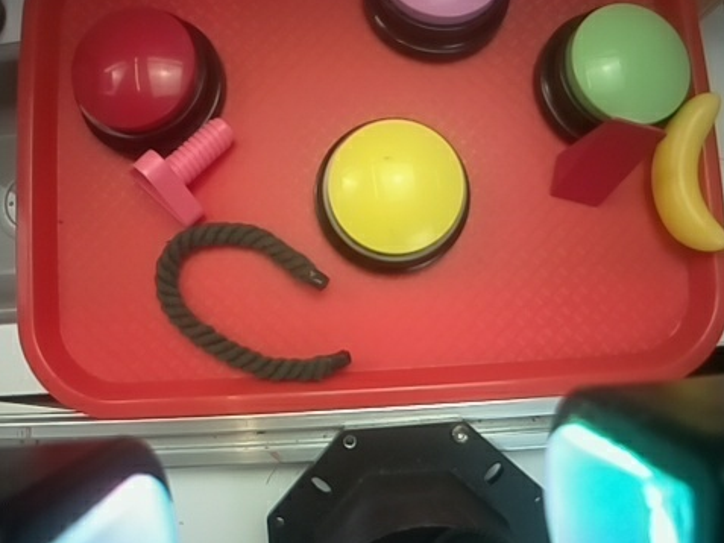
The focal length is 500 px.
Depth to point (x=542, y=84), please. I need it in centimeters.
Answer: The depth is 29.6cm.
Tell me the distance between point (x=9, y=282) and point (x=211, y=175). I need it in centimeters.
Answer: Estimated: 14.3cm.
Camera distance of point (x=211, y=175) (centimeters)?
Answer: 29.8cm, roughly.
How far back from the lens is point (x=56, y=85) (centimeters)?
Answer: It's roughly 30.5cm from the lens.
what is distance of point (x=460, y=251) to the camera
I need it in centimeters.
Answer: Its depth is about 29.5cm.
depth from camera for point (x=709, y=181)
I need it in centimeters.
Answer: I'd estimate 28.6cm.
